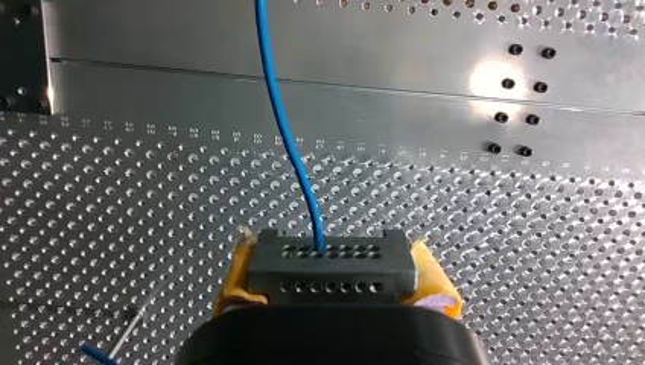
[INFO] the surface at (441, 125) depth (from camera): 0.433 m
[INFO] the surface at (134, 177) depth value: 0.447 m
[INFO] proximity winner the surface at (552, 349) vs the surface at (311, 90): The surface at (311, 90)
